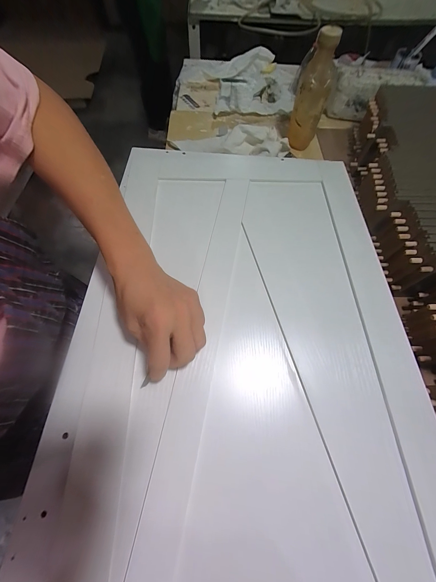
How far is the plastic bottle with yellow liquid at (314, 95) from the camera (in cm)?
51.1
